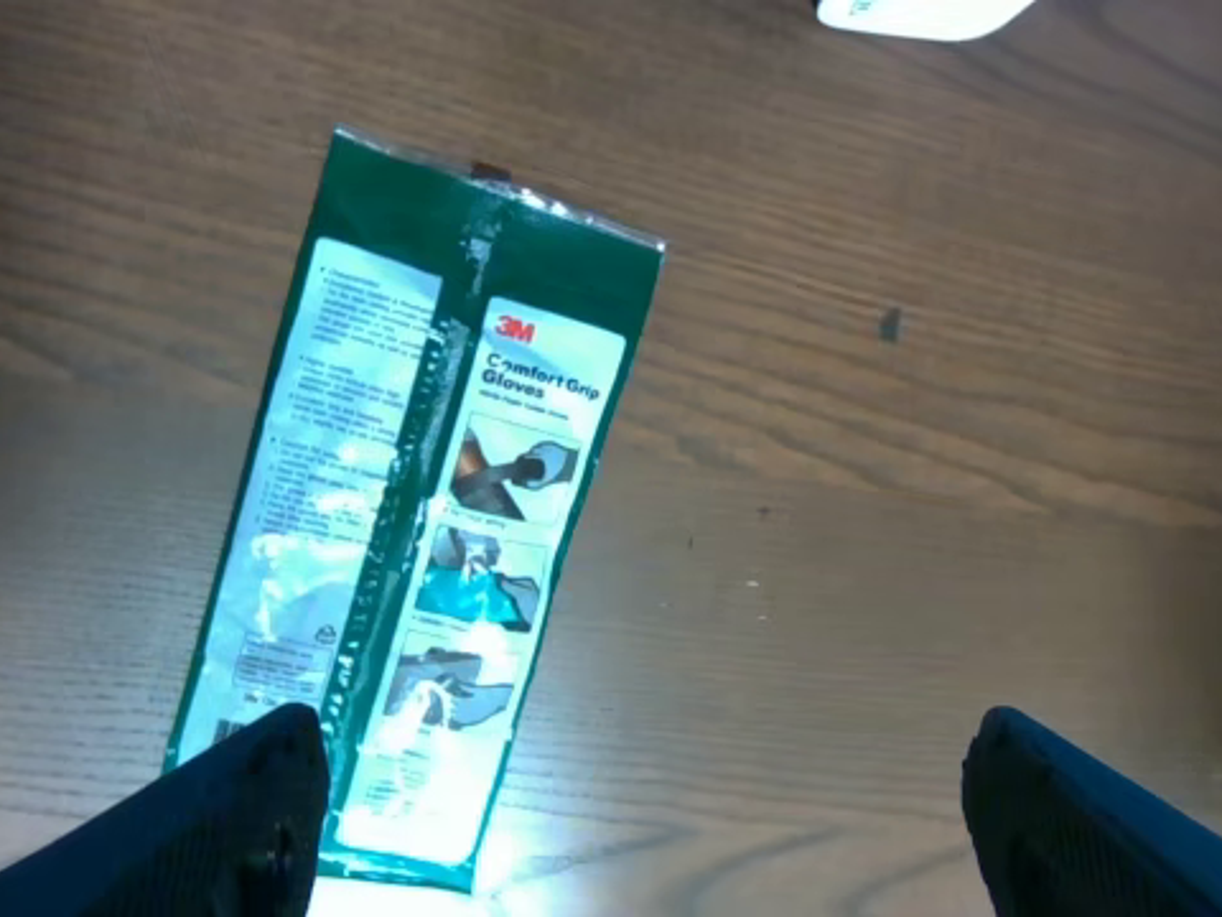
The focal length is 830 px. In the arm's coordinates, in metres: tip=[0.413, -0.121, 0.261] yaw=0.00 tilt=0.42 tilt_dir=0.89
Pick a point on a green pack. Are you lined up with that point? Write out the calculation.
Green pack: at (472, 291)
Where the gripper would land: (466, 463)
Offset right in the image ≈ 0.004 m
Offset up in the image ≈ 0.069 m
Image right, in the arm's axes = (cos(yaw), sin(yaw)) = (cos(0.00), sin(0.00)) = (1.000, 0.000)
Image up, in the arm's axes = (-sin(yaw), cos(yaw)) = (0.000, 1.000)
Move = offset right × image right + offset up × image up = 0.004 × (1.000, 0.000) + 0.069 × (0.000, 1.000) = (0.004, 0.069) m
Target = tip + move = (0.413, -0.121) + (0.004, 0.069) = (0.417, -0.052) m
Distance to move = √(0.004² + 0.069²) = 0.069 m
Lined up (within 0.02 m)? 0.069 ≥ 0.02, so no
